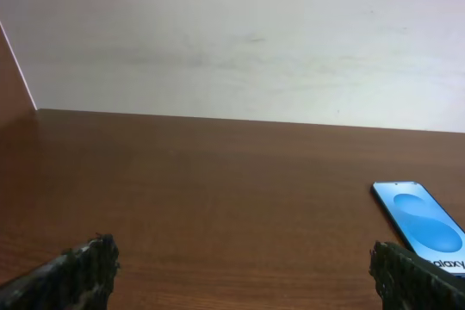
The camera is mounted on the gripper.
Q: Along the approach axis only, how far from the fingertips to the phone at (431, 233)? I need it in centimetres. Number only.
A: 18.4
Q: How much left-right adjustment before the fingers are lined up with the phone at (431, 233)? I need it in centimetres. Number only. Count left as positive.
A: -21.7
